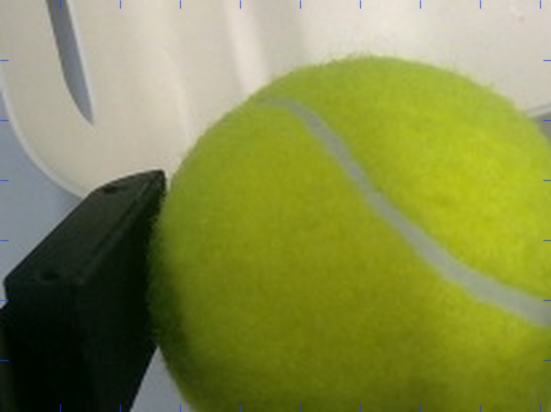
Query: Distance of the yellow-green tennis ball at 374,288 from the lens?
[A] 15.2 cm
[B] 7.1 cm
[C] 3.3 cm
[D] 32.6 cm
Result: B
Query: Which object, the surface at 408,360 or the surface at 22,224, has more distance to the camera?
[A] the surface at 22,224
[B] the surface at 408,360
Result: A
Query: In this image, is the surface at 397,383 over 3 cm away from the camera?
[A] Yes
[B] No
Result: A
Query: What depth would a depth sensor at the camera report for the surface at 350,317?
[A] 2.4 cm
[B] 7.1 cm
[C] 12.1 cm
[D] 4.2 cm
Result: B
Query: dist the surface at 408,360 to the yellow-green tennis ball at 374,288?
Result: 1.0 cm
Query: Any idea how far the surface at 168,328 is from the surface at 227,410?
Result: 1.5 cm
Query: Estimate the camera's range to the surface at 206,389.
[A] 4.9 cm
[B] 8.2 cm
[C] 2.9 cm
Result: B
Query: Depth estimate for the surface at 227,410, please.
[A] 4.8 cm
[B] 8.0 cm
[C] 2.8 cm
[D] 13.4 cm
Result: B
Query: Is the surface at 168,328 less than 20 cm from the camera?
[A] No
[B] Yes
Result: B
